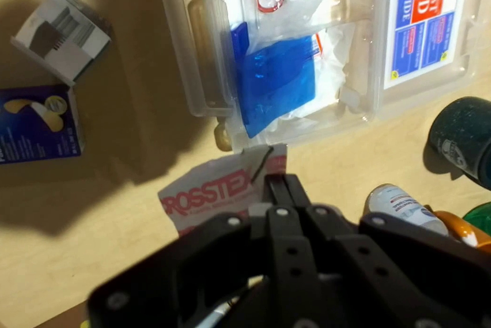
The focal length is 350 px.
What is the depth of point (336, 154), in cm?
49.5
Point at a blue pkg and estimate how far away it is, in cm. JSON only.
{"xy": [278, 80], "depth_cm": 38.2}
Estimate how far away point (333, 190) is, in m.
0.53
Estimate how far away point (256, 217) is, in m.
0.14
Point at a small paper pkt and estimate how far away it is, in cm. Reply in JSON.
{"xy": [214, 189], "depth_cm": 17.9}
